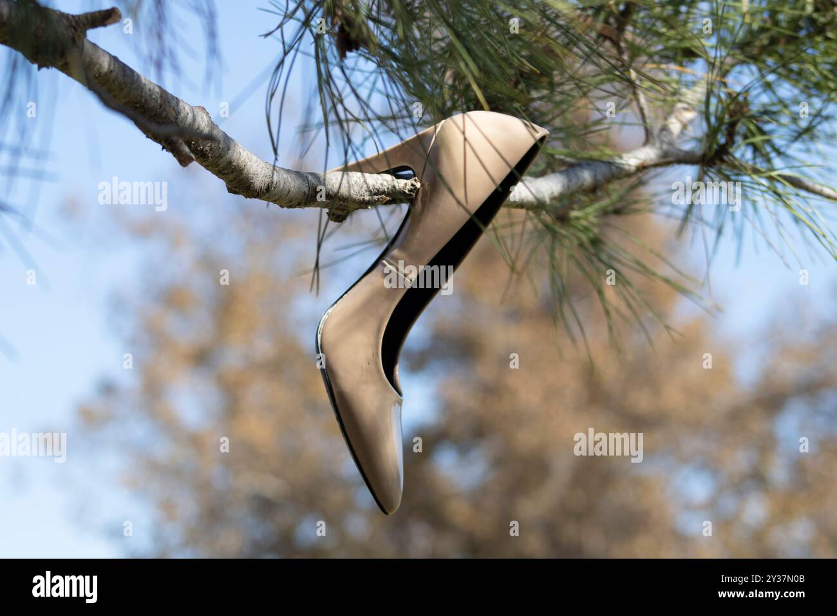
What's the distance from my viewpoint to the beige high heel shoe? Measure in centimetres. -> The beige high heel shoe has a depth from the camera of 66.8 cm.
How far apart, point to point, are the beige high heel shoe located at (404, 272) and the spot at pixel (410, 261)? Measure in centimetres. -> The spot at pixel (410, 261) lies at a distance from the beige high heel shoe located at (404, 272) of about 0.7 cm.
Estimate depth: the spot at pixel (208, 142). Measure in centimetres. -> The distance between the lens and the spot at pixel (208, 142) is 55.2 cm.
